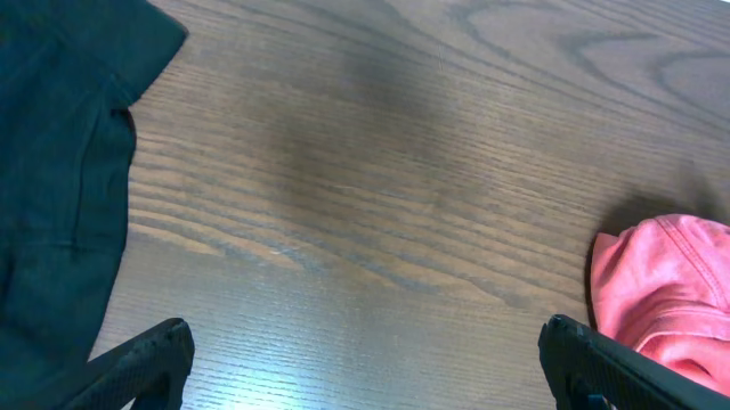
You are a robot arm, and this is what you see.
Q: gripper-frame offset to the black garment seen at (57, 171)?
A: 22.0cm left; 2.0cm down; 17.3cm forward
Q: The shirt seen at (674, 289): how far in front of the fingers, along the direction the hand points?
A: 14.4cm
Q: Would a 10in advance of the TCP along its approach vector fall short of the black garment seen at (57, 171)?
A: No
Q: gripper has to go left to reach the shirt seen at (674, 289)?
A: No
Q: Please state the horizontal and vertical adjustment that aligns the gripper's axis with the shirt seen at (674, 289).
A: 22.5cm right; 10.1cm down
